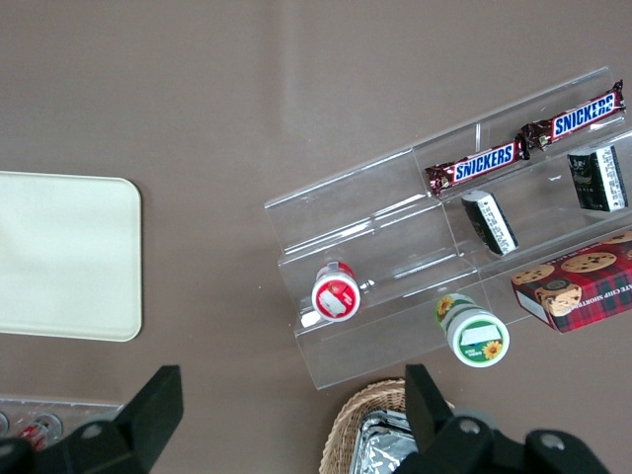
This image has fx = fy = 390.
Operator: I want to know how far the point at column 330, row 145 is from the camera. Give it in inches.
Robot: 22.2 inches, roughly.
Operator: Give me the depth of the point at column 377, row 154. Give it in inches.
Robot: 22.1 inches from the camera.
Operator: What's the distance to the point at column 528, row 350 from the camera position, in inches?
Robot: Roughly 23.1 inches.
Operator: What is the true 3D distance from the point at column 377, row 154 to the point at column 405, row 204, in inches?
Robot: 3.3 inches or so.
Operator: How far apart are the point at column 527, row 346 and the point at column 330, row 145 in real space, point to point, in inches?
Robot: It comes to 16.4 inches.
